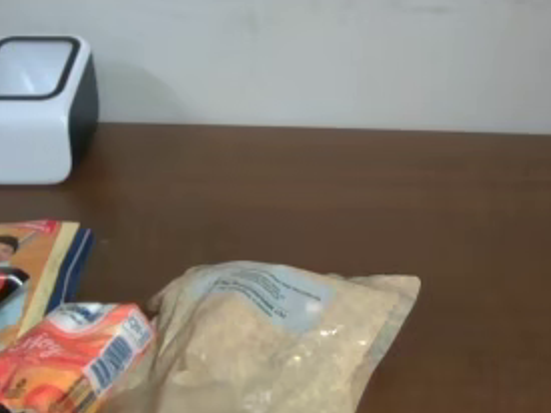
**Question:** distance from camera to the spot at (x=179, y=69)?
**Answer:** 0.618 metres

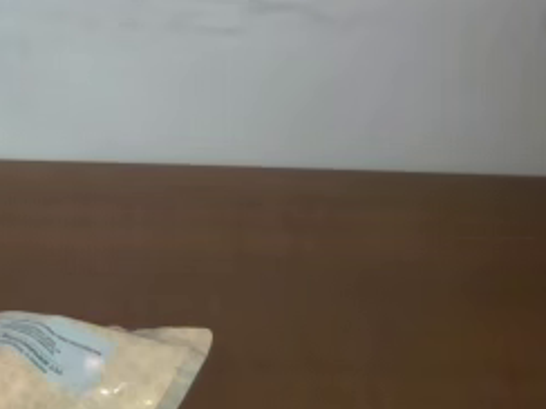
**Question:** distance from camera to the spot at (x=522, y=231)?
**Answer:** 0.589 metres

